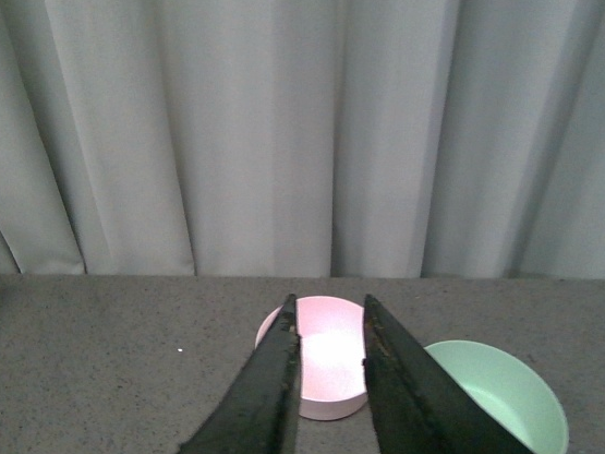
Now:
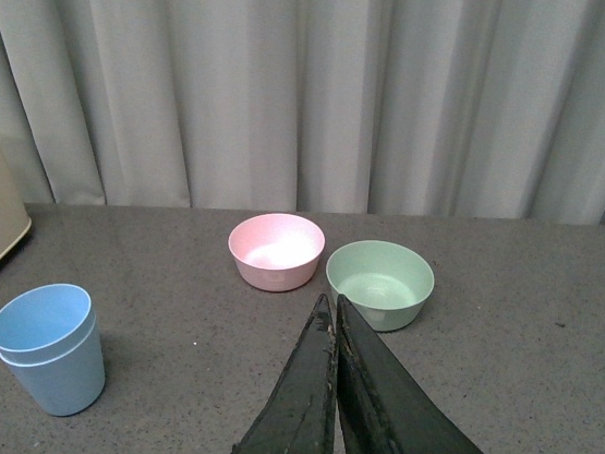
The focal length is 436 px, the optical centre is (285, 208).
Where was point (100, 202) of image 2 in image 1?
[78, 270]
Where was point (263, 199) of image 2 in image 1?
[289, 263]
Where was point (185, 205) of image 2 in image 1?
[188, 272]
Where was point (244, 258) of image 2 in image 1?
hidden
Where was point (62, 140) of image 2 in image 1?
[23, 198]
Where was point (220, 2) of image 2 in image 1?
[234, 12]
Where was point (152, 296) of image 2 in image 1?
[150, 434]
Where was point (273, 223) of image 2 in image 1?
[310, 308]
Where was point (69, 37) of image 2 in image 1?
[24, 63]
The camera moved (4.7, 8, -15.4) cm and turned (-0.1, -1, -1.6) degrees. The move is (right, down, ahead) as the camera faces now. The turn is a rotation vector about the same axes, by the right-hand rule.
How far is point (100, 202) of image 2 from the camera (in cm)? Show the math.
In image 1: (78, 270)
Lens distortion: small
Without the rotation = (78, 270) rotated by (0.1, 1, 1.6) degrees = (86, 263)
Shift in y = 263 − 202 = 61 px
Pixels from centre = 263 − 208 = 55 px
Depth = (focal length × move down − pixels from centre × move ahead) / shift = (436 × 8 − 55 × (-15.4)) / 61 = (3488 − (-847)) / 61 = 4335 / 61 = 71.1 cm
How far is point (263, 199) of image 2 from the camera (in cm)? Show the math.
In image 1: (289, 263)
Lens distortion: small
Without the rotation = (289, 263) rotated by (0.1, 1, 1.6) degrees = (295, 262)
Shift in y = 262 − 199 = 63 px
Pixels from centre = 262 − 208 = 54 px
Depth = (focal length × move down − pixels from centre × move ahead) / shift = (436 × 8 − 54 × (-15.4)) / 63 = (3488 − (-831.6)) / 63 = 4319.6 / 63 = 68.6 cm
